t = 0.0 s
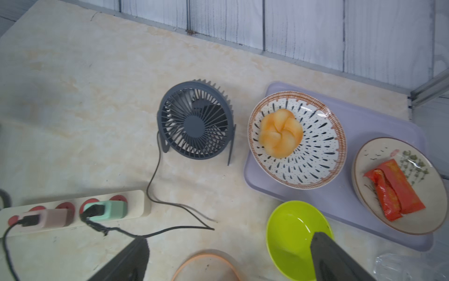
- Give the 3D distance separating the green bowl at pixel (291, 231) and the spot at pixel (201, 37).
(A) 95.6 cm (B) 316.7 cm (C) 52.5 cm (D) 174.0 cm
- (C)
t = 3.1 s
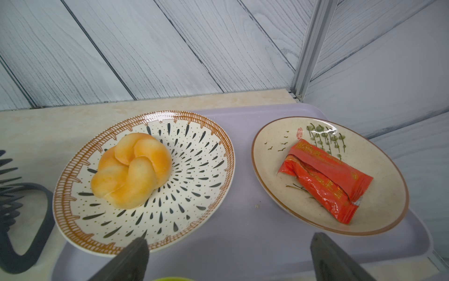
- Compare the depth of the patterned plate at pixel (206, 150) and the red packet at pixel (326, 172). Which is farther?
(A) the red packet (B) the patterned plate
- (B)
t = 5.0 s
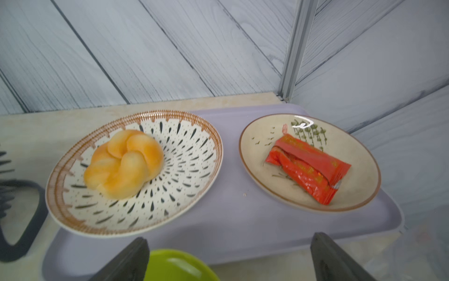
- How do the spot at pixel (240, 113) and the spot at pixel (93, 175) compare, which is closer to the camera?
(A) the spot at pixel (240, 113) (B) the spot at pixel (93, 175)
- (B)
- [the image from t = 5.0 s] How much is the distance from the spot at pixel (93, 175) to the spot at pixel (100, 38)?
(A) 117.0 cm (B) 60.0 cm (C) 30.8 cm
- (C)
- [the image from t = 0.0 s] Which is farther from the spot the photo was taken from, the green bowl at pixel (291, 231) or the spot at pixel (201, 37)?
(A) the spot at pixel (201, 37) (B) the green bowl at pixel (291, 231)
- (A)
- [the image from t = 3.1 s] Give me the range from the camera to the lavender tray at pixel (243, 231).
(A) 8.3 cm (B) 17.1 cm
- (B)
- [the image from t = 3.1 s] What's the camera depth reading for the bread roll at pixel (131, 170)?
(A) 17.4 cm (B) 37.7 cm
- (A)
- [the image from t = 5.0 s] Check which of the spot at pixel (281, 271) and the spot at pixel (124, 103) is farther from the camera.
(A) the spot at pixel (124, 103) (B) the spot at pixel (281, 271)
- (A)
